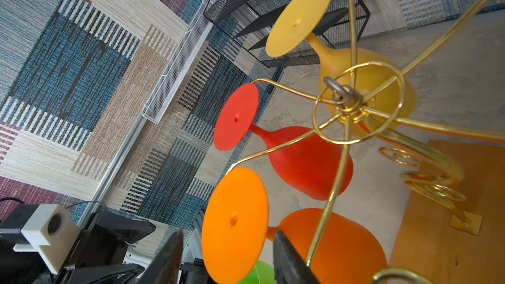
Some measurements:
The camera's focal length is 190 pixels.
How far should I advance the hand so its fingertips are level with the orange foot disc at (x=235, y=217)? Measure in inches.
Roughly 1.7 in ahead of the tips.
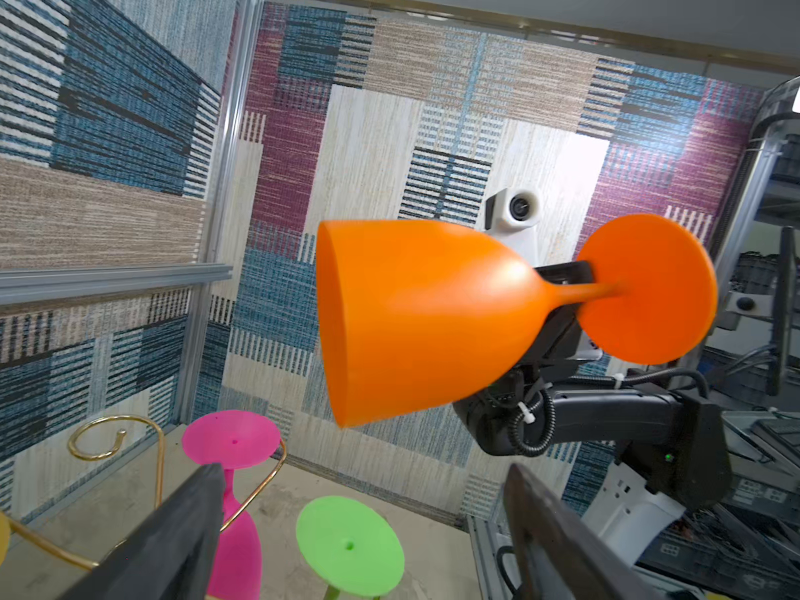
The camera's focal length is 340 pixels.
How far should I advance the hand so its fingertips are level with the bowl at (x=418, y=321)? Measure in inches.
Roughly 1.6 in ahead of the tips.
